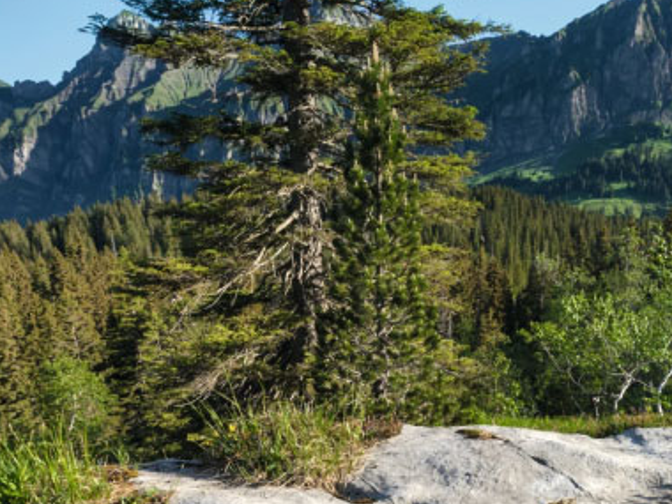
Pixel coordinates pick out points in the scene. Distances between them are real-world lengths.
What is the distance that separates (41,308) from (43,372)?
1992 centimetres

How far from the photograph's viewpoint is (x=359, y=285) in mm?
9509

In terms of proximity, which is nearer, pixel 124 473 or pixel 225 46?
pixel 124 473

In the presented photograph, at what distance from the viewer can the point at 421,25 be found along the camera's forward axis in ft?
35.7

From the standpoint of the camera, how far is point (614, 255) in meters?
60.5

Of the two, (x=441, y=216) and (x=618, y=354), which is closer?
(x=441, y=216)

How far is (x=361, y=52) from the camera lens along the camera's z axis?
1170 cm

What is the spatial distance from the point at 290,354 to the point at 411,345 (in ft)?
13.5

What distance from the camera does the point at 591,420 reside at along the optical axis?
32.1ft

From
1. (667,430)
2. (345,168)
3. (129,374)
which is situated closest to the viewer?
(667,430)

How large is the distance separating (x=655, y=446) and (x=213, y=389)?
854 cm

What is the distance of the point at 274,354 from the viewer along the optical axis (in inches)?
501

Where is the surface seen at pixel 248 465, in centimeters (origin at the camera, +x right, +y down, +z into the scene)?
(-95, 230, 536)

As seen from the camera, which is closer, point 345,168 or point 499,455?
point 499,455

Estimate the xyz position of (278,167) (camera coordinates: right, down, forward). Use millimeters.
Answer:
(-1395, -1993, 12325)

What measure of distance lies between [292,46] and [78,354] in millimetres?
43108

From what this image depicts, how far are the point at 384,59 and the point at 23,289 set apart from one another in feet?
249

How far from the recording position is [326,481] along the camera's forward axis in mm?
5134

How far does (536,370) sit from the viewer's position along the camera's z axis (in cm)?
5616

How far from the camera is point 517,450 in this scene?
5.66 meters

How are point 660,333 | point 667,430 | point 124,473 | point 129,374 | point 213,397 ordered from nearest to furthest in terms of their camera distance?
point 124,473 → point 667,430 → point 213,397 → point 660,333 → point 129,374

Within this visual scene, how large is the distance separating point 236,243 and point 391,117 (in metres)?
5.00

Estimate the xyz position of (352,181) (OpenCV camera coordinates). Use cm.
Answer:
(28, -128, 963)
